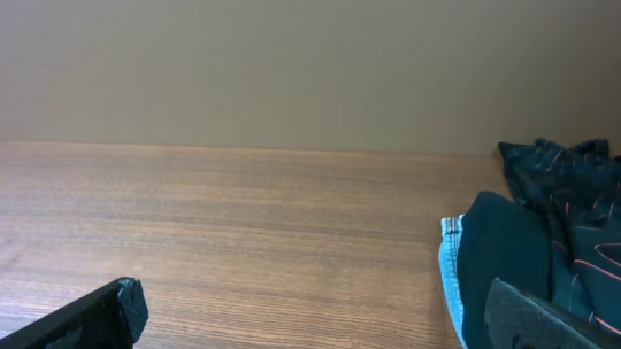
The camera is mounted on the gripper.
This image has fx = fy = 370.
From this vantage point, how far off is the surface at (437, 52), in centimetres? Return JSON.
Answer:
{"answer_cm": 52.8}
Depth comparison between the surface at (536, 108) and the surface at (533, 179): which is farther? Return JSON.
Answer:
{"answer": "surface at (536, 108)"}
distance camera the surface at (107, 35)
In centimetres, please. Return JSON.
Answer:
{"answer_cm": 57.9}
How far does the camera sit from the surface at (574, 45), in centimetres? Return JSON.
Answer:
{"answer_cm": 49.9}
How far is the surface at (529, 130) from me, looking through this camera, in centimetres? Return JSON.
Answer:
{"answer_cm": 57.0}
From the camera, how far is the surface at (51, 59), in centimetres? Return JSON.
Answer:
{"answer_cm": 61.3}
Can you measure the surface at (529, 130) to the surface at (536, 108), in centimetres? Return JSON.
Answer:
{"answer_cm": 3.7}
